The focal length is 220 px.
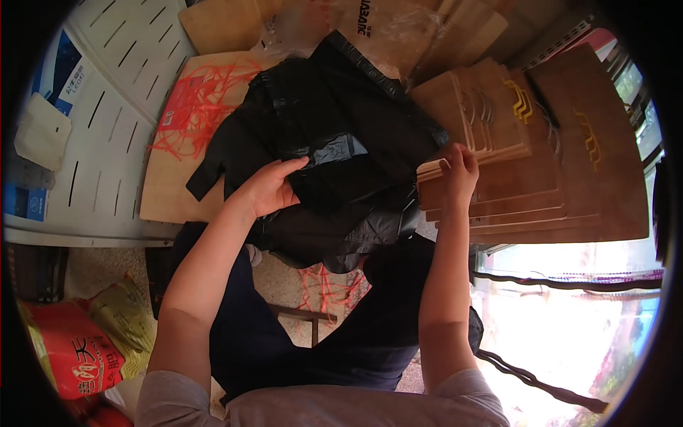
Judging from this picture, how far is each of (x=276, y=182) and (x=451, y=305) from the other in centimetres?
34.2

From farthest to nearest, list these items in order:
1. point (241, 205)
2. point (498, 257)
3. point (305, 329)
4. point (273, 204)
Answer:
1. point (498, 257)
2. point (305, 329)
3. point (273, 204)
4. point (241, 205)

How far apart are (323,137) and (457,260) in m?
0.31

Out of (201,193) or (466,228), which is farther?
(201,193)

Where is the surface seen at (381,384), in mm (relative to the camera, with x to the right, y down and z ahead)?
(96, 367, 353)

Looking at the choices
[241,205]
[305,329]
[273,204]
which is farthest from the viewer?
[305,329]

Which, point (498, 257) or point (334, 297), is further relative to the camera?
point (498, 257)

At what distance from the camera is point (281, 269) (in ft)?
2.60

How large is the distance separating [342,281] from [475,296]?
0.50 meters

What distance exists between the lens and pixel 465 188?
31.5 cm

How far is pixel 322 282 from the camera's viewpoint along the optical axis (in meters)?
0.81

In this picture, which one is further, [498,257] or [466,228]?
[498,257]

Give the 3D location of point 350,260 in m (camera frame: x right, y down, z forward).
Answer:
(0.024, 0.085, 0.384)

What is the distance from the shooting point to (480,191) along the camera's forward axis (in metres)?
0.56

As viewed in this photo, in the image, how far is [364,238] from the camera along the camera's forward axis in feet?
1.23

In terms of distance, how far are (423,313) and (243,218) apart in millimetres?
339

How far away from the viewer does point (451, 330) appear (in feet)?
0.92

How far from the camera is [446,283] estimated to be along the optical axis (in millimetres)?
315

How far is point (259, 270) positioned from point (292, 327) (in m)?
0.26

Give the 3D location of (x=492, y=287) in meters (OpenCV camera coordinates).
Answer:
(0.656, 0.315, 0.710)

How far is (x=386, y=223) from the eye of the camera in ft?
1.26

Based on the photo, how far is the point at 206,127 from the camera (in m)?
0.41

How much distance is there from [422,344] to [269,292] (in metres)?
0.61
